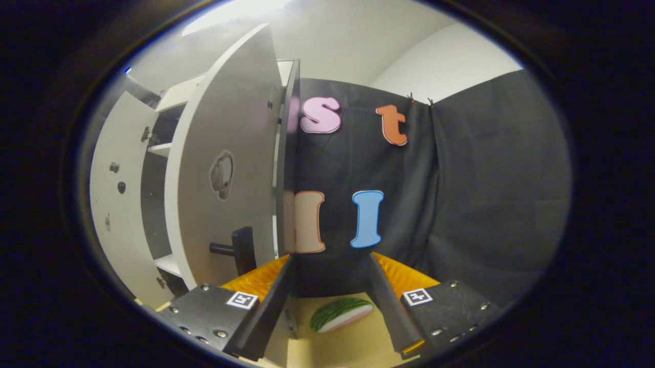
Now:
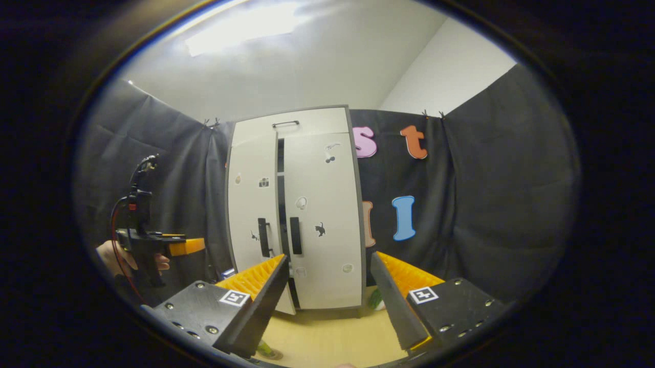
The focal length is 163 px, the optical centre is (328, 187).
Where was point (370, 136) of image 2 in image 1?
[335, 109]
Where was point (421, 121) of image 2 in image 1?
[404, 104]
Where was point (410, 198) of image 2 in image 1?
[378, 194]
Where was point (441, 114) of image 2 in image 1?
[430, 101]
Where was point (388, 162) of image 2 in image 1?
[353, 144]
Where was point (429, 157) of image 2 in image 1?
[409, 146]
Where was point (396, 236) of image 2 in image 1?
[354, 242]
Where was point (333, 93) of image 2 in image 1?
[312, 72]
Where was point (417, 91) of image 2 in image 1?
[405, 78]
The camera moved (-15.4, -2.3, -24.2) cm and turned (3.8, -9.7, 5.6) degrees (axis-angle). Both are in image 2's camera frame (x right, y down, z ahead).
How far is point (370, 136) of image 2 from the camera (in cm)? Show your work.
Same point in image 1: (335, 109)
Lens distortion: too large to triangulate
Estimated depth ≈ 99.1 cm
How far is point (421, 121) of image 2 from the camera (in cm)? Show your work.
Same point in image 1: (404, 104)
Lens distortion: too large to triangulate
Estimated depth ≈ 102.0 cm
